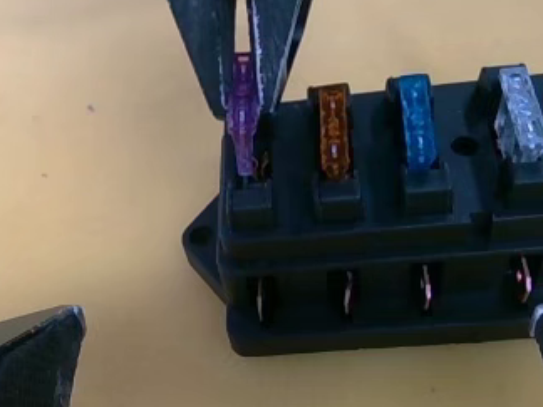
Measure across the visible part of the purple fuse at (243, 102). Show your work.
True span ≈ 2.0 cm
Edges: (243, 52), (243, 175)
Apparent span = 175 - 52 = 123 px
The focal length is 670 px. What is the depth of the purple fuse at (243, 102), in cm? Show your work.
Distance = focal length * true span / apparent span = 670 * 2.0 / 123 = 10.9 cm
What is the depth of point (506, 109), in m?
0.112
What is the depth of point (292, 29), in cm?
10.0
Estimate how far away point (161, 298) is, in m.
0.139
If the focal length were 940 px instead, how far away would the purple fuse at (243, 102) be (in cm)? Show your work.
Distance = focal length * true span / apparent span = 940 * 2.0 / 123 = 15.3 cm
